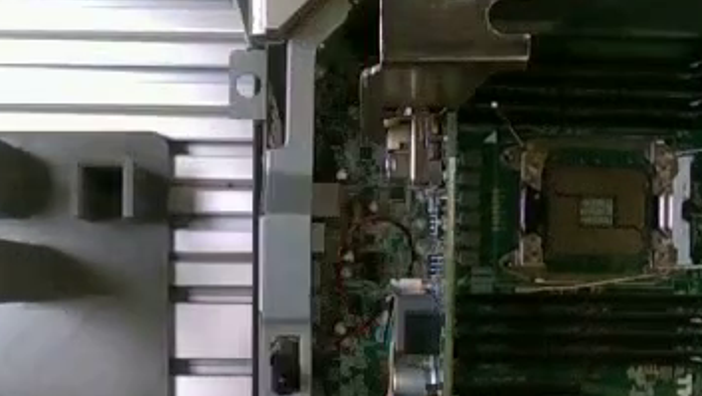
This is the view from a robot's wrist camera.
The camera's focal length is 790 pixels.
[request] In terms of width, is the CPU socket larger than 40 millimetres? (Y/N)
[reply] Y
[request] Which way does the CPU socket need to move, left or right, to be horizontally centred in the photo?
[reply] Left
